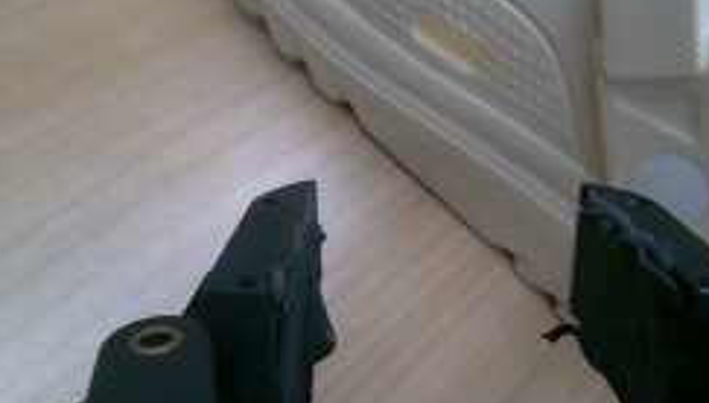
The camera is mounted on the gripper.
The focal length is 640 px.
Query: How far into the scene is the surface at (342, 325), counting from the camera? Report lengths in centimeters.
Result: Approximately 15 centimeters.
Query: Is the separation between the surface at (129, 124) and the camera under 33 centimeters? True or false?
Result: True.
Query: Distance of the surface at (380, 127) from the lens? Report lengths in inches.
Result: Approximately 6 inches.
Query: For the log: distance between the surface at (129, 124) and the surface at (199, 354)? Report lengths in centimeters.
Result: Approximately 10 centimeters.
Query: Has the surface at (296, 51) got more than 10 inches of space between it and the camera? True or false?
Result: False.
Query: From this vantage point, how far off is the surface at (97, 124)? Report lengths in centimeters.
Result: Approximately 15 centimeters.
